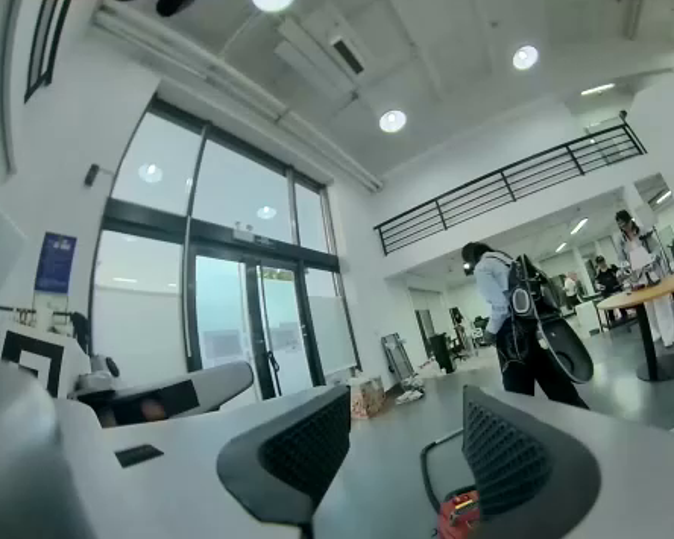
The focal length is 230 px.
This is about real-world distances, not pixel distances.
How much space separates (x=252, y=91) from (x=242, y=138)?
0.790 meters

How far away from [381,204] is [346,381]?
4.172m

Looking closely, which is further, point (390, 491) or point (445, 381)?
point (445, 381)

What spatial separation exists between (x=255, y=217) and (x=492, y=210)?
4.195 metres

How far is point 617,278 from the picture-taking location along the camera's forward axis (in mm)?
2376

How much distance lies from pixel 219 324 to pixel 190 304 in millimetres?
387

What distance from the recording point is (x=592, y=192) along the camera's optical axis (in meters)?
2.453

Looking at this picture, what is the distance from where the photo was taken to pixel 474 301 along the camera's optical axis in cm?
702.1

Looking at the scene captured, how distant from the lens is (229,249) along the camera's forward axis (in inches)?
119.13

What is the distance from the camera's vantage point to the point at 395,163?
5.551 m

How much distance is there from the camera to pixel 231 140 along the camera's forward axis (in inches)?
143.36

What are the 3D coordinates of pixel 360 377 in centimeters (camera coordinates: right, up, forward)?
(31.1, -168.1, 341.8)

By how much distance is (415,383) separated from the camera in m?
3.702

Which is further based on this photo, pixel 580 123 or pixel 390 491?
pixel 580 123

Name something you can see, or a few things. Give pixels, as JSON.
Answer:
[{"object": "vacuum cleaner", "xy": [454, 529]}]

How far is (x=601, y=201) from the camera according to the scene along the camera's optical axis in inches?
100.72

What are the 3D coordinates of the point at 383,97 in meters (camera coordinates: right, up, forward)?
(0.821, 3.818, 4.418)

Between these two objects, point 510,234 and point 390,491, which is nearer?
point 390,491
